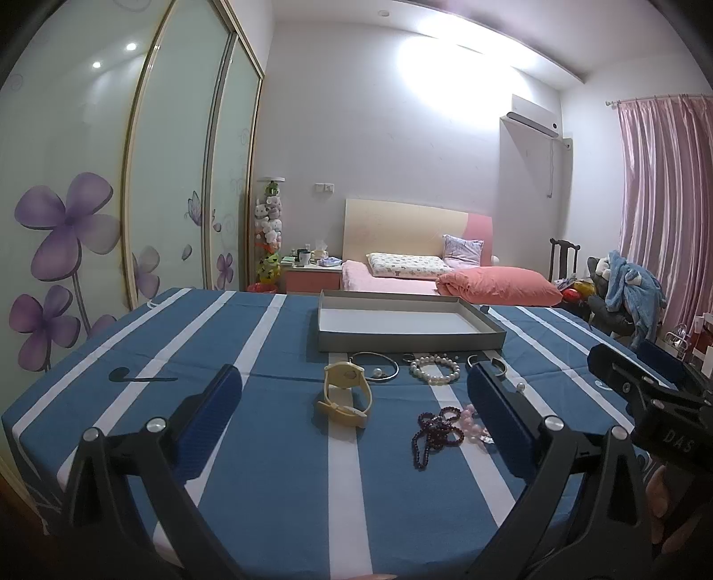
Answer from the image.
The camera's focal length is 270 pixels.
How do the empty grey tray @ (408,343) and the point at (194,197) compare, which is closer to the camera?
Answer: the empty grey tray @ (408,343)
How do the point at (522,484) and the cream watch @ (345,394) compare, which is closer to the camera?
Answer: the point at (522,484)
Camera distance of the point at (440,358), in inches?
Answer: about 15.4 in
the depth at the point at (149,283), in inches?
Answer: about 37.2 in
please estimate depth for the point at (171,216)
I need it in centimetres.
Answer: about 109.5 cm
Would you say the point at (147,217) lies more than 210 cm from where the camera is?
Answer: nope
